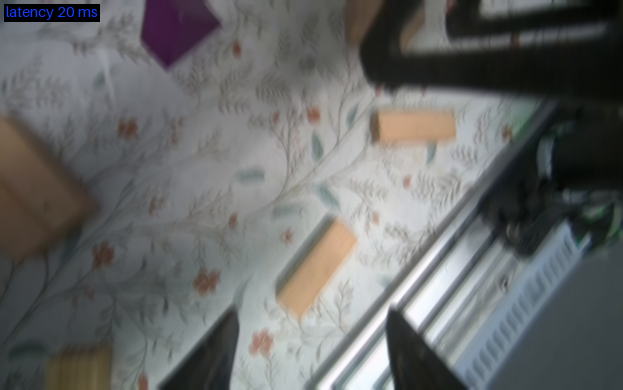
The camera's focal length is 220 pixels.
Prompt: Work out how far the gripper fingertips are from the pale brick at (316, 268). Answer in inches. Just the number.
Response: 3.1

